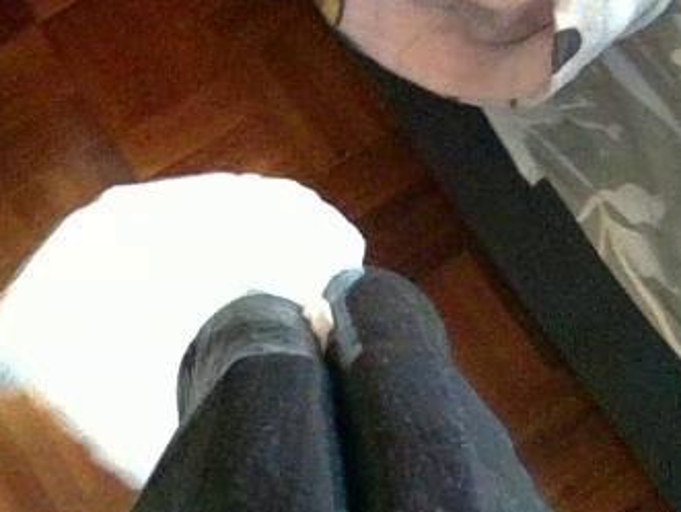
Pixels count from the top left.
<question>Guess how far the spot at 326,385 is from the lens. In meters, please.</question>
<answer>0.073 m</answer>
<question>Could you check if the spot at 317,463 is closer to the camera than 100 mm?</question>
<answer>yes</answer>
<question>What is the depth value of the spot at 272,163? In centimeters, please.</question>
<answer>69.8 cm</answer>
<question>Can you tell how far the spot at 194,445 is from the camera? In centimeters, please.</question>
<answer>6.3 cm</answer>
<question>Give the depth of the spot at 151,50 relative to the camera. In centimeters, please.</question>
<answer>69.9 cm</answer>
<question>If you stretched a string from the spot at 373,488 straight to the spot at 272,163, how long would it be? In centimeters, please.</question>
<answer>64.8 cm</answer>
